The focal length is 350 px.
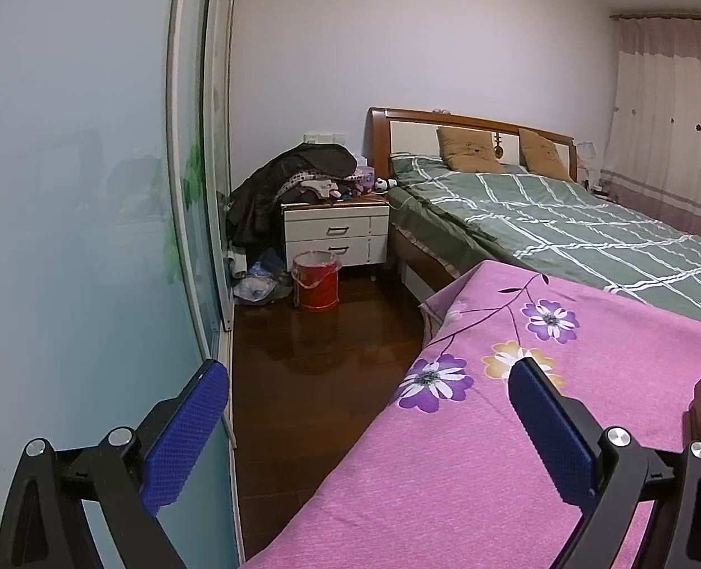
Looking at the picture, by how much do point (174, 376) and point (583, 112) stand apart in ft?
11.33

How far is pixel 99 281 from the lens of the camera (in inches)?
11.36

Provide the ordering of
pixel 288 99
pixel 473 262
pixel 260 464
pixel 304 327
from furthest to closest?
pixel 288 99
pixel 304 327
pixel 473 262
pixel 260 464

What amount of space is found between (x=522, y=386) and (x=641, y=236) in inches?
74.96

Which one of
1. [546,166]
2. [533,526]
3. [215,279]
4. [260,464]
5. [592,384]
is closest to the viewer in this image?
[533,526]

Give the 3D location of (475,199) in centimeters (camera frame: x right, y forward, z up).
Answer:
(64.7, 167.8, 43.9)

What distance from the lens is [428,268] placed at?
1556mm

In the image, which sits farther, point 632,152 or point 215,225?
point 632,152

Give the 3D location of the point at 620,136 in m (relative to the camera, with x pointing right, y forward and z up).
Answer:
(2.605, 2.358, 1.408)

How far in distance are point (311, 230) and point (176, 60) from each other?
4.278 ft

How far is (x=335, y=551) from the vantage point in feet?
0.44

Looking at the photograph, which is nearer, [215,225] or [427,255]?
[215,225]

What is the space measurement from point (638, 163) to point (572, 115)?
815 millimetres

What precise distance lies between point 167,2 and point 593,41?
3.50 meters

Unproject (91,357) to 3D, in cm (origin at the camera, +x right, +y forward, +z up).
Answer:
(-24.3, 25.3, -7.1)

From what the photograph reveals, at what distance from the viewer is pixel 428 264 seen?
5.100ft

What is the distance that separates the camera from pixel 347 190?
185.7 cm

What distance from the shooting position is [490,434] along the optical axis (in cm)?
20.1

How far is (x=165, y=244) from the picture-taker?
22.19 inches

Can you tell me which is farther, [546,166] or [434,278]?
[546,166]

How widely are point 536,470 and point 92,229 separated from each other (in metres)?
0.42

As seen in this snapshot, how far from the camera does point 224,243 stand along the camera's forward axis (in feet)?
5.44

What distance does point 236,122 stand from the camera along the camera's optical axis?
6.007 ft
